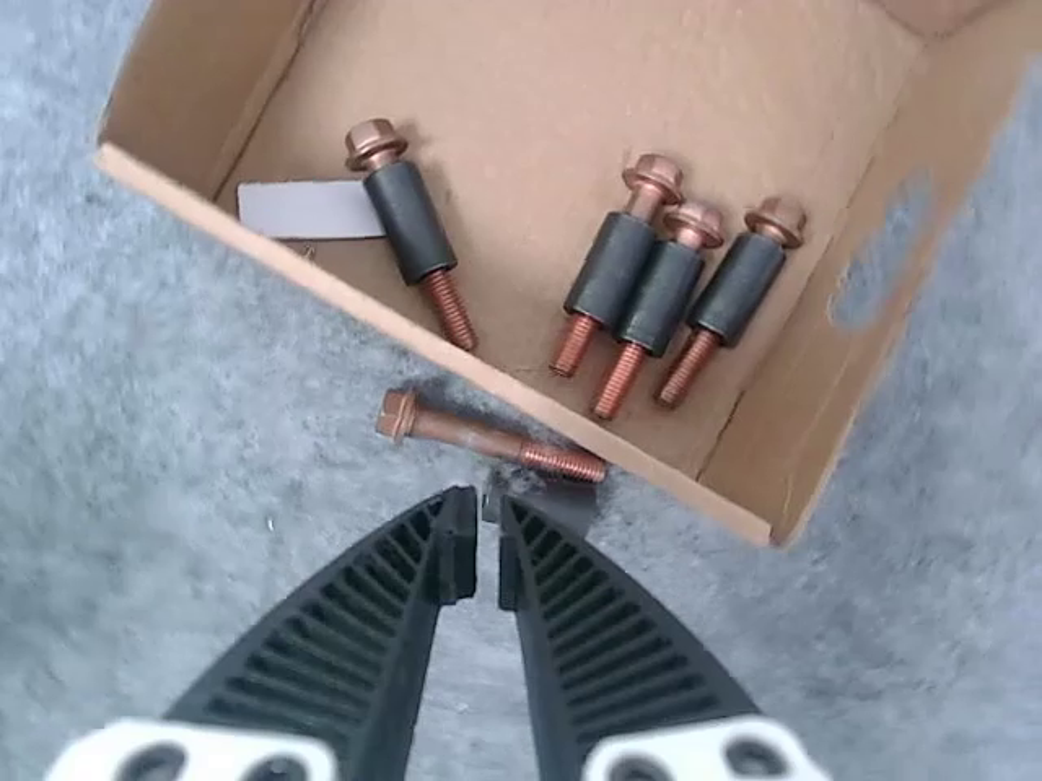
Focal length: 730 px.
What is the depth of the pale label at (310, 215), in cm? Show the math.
Real span ≈ 1.9 cm
Edges: (309, 180), (311, 239)
Span in the image = √((311 − 309)² + (239 − 180)²) = 59 px
Depth = focal length × real span / span in the image = 730 × 1.9 / 59 = 23.5 cm
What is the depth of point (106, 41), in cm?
23.1
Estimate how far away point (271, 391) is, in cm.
23.5
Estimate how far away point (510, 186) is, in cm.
24.1
